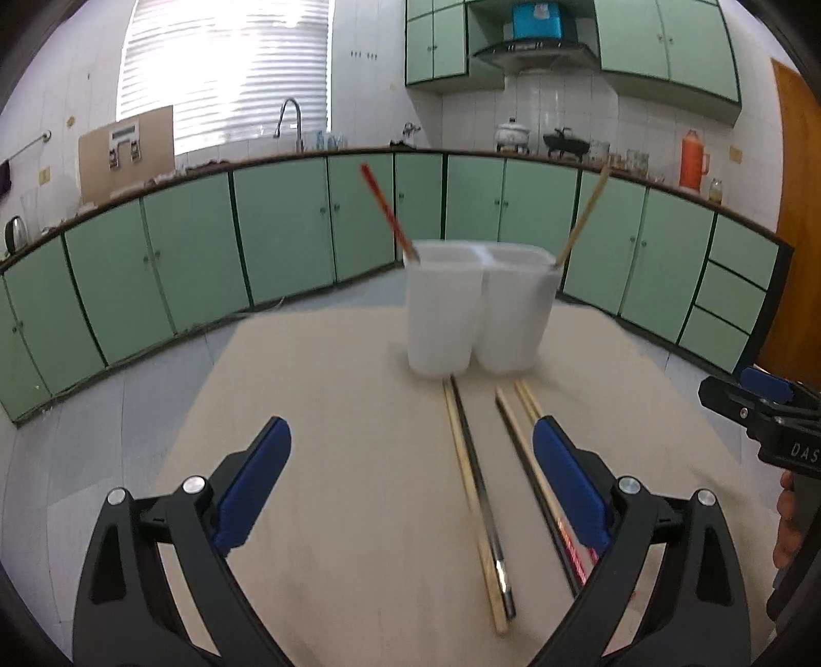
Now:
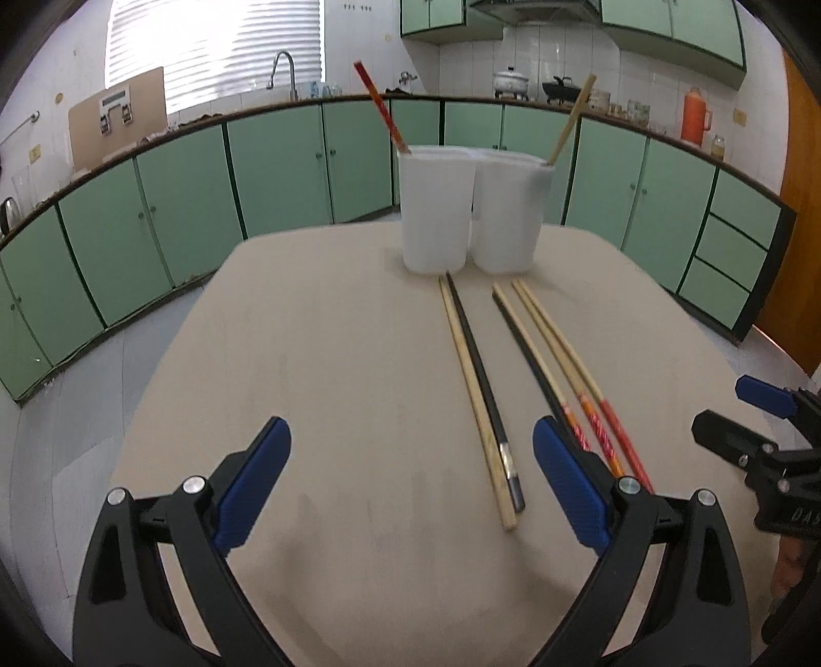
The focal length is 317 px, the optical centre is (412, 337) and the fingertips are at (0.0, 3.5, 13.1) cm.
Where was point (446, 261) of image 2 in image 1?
[451, 364]
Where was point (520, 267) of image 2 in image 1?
[524, 366]
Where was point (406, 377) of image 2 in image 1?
[411, 497]
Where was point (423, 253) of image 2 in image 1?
[428, 356]
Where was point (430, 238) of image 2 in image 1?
[436, 342]
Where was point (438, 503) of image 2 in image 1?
[440, 614]
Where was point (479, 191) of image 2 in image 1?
[485, 297]
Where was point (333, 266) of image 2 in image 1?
[340, 363]
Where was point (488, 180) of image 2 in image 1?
[494, 287]
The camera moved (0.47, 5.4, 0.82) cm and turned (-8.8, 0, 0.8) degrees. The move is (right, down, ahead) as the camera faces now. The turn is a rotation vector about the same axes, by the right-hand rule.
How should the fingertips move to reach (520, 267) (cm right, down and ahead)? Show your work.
Match in image 1: (524, 366)
Lens distortion: too large to triangulate
Depth by eye ≈ 31.7 cm
Right of the camera ≈ 11.5 cm
Down from the camera ≈ -7.4 cm
Offset = (right, down, depth) − fingertips = (11.5, -7.4, 31.7) − (0.0, 3.5, 13.1) = (11.5, -10.9, 18.6) cm
Between the fingers? no
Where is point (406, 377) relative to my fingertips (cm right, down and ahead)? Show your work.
Match in image 1: (411, 497)
Lens distortion: too large to triangulate
Depth by eye ≈ 21.1 cm
Right of the camera = (x − centre x) × depth / focal length = (406 − 412) × 21.1 / 317 = -0.4 cm
Down from the camera = (y − centre y) × depth / focal length = (377 − 337) × 21.1 / 317 = 2.7 cm
Offset = (right, down, depth) − fingertips = (-0.4, 2.7, 21.1) − (0.0, 3.5, 13.1) = (-0.4, -0.8, 8.0) cm
Between the fingers? no
